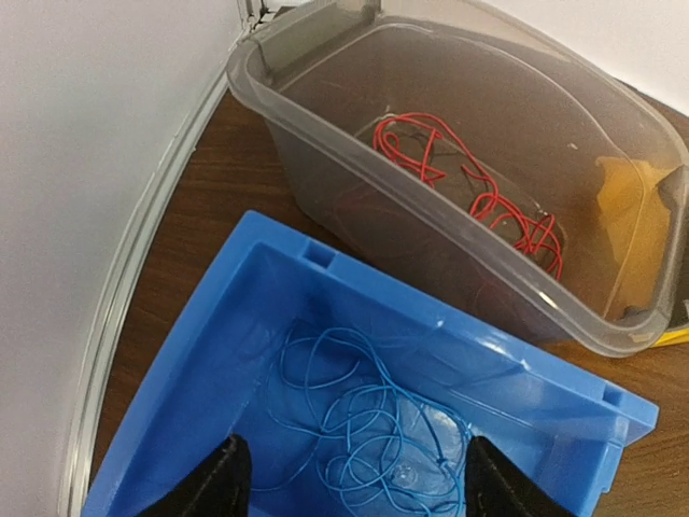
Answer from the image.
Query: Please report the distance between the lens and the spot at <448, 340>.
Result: Depth: 13.6 centimeters.
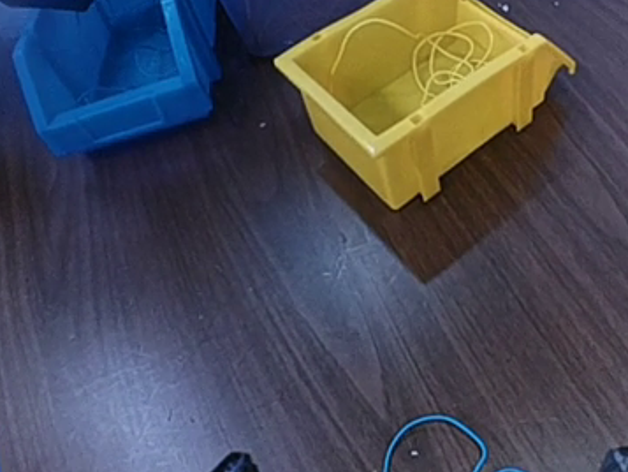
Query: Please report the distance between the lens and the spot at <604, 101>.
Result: Depth: 40.2 centimeters.
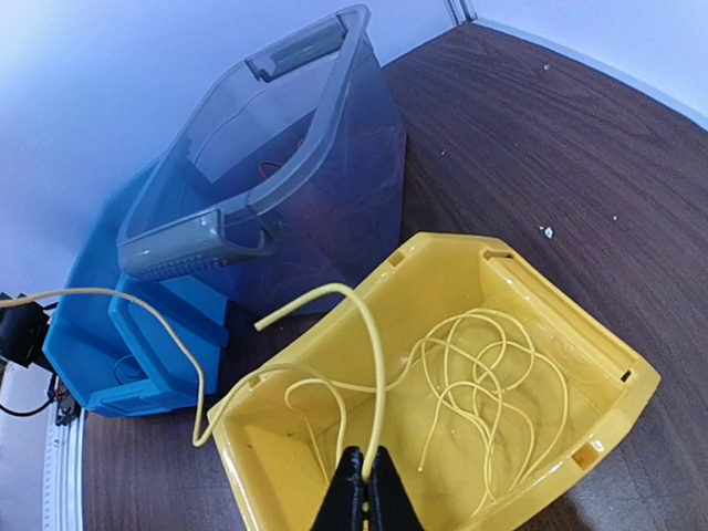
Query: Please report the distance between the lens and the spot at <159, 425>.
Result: Depth: 29.1 centimeters.
